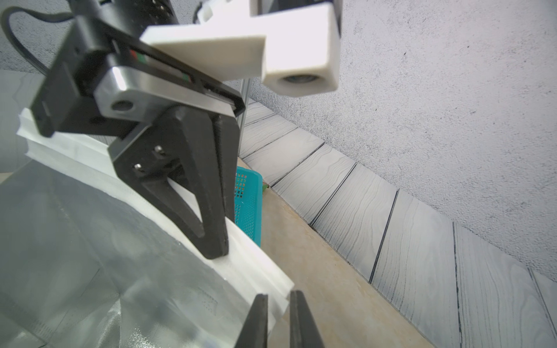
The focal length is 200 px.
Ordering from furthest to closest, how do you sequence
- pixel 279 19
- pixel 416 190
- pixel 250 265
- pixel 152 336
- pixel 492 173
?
pixel 416 190 → pixel 492 173 → pixel 152 336 → pixel 250 265 → pixel 279 19

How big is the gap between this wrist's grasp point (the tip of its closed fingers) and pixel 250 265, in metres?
0.024

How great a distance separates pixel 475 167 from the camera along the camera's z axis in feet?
1.256

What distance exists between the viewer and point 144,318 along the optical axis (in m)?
0.278

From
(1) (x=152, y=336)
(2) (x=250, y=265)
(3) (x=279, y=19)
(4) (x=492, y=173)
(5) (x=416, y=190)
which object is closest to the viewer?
(3) (x=279, y=19)

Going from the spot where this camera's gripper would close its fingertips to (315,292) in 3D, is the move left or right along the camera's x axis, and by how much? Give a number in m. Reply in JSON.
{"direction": "right", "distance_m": 0.091}

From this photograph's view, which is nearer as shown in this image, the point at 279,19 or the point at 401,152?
the point at 279,19

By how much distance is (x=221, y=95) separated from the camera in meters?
0.129

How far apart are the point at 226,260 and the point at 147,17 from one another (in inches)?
5.26

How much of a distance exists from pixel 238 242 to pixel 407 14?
54.9 cm

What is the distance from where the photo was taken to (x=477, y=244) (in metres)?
0.390

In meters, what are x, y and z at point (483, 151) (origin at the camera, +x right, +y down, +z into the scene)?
(0.395, -0.062, 0.371)

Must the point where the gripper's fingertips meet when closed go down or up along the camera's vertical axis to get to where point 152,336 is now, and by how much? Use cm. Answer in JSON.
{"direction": "down", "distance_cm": 14.7}

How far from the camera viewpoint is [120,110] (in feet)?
0.253

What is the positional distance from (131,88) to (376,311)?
573 mm

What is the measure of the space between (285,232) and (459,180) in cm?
41.8

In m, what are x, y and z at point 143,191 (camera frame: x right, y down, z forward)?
(-0.076, 0.003, 0.112)

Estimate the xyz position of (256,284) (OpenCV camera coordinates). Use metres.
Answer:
(-0.011, 0.052, 0.111)

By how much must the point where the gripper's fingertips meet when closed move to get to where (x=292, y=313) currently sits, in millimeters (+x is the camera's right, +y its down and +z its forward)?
(6, -2, -16)

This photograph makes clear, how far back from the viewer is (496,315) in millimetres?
370

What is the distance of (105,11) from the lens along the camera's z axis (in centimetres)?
10.5

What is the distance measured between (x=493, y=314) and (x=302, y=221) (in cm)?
43.8

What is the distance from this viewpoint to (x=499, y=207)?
370 millimetres

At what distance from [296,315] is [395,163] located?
507mm

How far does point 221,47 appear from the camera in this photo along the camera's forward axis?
0.085 metres

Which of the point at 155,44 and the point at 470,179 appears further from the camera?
the point at 470,179

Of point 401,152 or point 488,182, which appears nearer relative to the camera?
point 488,182
